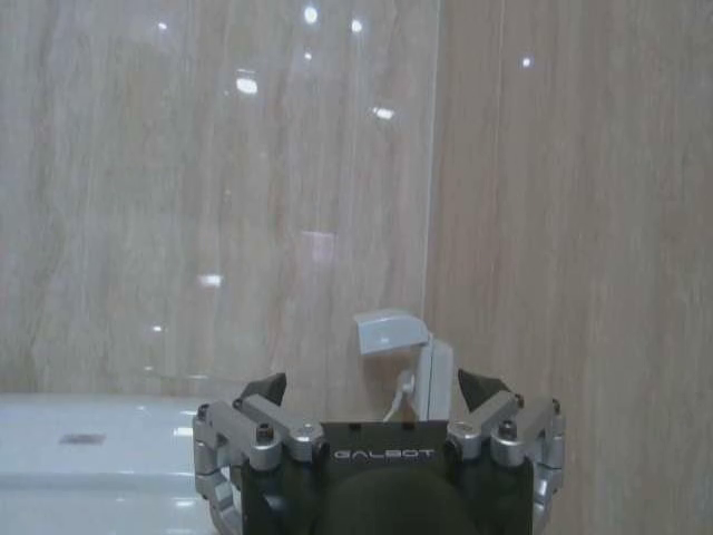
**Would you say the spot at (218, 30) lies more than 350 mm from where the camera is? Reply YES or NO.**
YES

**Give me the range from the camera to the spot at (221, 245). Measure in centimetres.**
58.3 cm from the camera.

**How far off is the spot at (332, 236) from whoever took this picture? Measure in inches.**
It's about 23.8 in away.

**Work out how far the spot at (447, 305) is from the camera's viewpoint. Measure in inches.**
Estimated at 22.7 in.

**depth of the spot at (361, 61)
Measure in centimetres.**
Around 64.5 cm.

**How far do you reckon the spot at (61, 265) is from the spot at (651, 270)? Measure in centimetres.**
About 72.4 cm apart.

